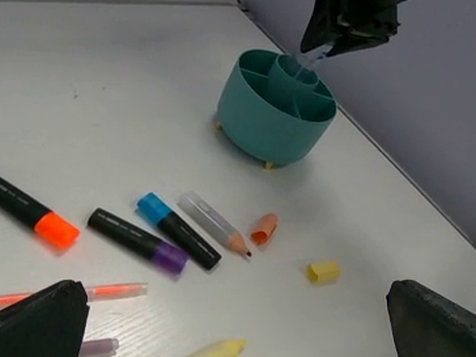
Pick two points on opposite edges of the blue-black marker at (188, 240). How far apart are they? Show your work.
Actual size ≈ 10.4 cm
Opposite edges: (142, 199), (215, 264)
Apparent size = √((215 − 142)² + (264 − 199)²) = 98 px
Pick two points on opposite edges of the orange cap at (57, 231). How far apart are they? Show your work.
Actual size ≈ 3.5 cm
Opposite edges: (40, 219), (72, 242)
Apparent size = √((72 − 40)² + (242 − 219)²) = 39 px
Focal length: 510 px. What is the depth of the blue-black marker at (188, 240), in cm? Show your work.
Depth = focal length × actual size ÷ apparent size = 510 × 10.4 ÷ 98 = 54.1 cm
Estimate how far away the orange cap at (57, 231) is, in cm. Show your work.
Depth = focal length × actual size ÷ apparent size = 510 × 3.5 ÷ 39 = 45.8 cm
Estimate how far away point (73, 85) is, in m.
0.625
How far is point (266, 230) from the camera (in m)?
0.589
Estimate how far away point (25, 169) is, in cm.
51.2
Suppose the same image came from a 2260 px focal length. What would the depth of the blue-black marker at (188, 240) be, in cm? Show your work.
Depth = focal length × actual size ÷ apparent size = 2260 × 10.4 ÷ 98 = 239.8 cm
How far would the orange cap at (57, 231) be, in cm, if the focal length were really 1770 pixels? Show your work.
Depth = focal length × actual size ÷ apparent size = 1770 × 3.5 ÷ 39 = 158.8 cm
